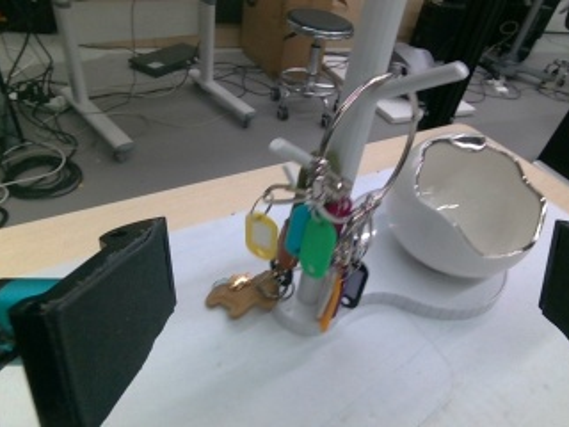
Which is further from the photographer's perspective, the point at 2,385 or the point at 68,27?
the point at 68,27

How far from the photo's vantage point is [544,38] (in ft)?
11.812

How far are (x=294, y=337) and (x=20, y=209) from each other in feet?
4.037

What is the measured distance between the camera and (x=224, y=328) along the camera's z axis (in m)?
0.291

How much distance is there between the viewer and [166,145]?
159.9 centimetres

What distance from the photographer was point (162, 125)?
1.715 meters

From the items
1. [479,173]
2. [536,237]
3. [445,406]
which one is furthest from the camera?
[479,173]

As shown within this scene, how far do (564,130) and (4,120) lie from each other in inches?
92.34

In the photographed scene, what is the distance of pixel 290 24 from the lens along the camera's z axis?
169.7 cm

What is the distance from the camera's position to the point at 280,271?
290mm

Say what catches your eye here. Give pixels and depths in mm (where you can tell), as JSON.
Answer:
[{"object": "brown key fob", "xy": [239, 294], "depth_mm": 304}, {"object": "large key ring", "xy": [368, 134]}]

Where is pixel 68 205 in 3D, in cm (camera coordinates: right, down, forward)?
(-67.3, -2.5, 126.0)

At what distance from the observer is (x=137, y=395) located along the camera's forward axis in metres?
0.247

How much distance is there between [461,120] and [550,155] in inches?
21.96

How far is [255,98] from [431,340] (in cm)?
190.3

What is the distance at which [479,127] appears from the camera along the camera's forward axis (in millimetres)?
2207

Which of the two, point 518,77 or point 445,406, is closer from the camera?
point 445,406

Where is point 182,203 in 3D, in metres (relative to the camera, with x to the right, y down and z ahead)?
(-0.106, -0.010, 0.414)
